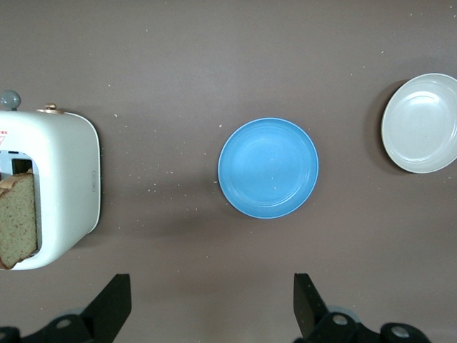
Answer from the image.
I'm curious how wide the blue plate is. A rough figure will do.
About 0.20 m.
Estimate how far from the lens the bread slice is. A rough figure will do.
About 0.35 m.
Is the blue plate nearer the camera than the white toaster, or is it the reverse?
The white toaster.
